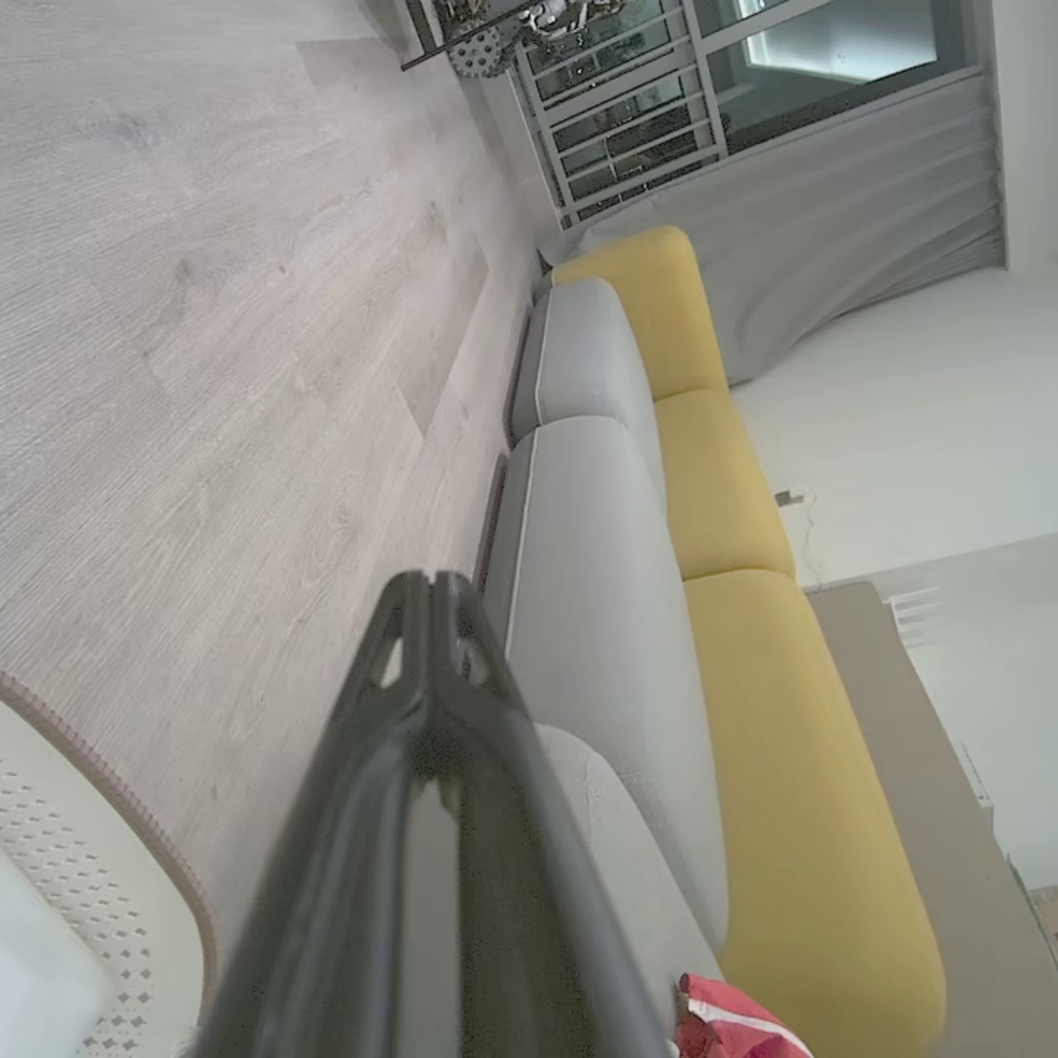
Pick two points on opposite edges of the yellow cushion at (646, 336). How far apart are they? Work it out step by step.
Real size: about 65.4 cm
Edge pixels: (615, 243), (666, 396)
Size in pixels = sqrt((666 - 615)^2 + (396 - 243)^2) = 161 px
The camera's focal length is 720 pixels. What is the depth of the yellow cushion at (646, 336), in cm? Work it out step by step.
Depth = focal length * real size / size in pixels = 720 * 65.4 / 161 = 292.5 cm
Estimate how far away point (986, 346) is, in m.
2.992
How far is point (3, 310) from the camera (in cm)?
61.3
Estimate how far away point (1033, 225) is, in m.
3.333
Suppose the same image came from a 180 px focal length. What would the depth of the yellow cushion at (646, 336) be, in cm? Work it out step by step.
Depth = focal length * real size / size in pixels = 180 * 65.4 / 161 = 73.1 cm
